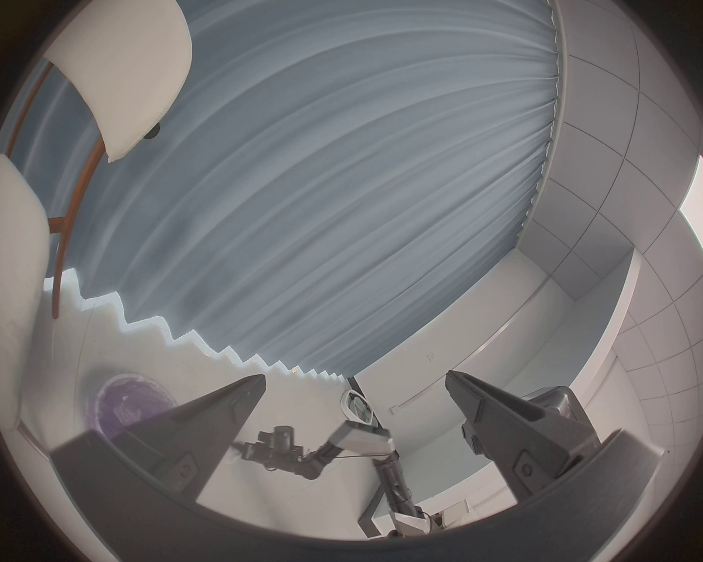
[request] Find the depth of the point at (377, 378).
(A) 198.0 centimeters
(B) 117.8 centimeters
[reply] (A)
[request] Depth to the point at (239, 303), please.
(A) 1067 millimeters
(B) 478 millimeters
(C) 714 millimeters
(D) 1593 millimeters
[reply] (C)
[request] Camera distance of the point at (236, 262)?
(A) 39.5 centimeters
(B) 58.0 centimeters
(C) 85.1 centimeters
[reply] (B)
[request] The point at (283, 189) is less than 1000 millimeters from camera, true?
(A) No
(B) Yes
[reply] (B)
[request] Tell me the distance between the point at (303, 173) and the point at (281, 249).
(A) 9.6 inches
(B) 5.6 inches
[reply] (A)
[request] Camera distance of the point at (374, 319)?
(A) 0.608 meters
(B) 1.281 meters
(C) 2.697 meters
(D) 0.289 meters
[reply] (B)
